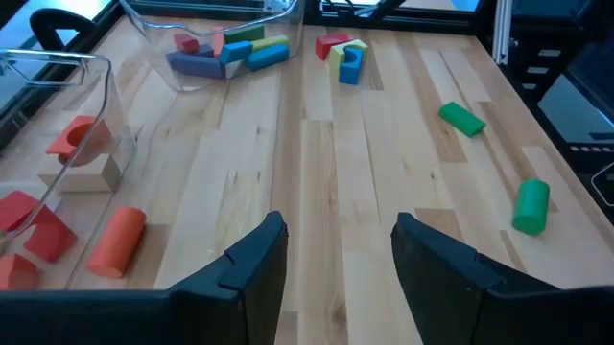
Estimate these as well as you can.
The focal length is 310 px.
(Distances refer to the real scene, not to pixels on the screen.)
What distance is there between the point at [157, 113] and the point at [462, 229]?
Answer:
41.6 cm
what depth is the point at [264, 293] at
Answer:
7.3 cm
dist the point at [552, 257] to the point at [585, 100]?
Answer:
230.1 cm
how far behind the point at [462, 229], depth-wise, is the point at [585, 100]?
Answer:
162.5 cm
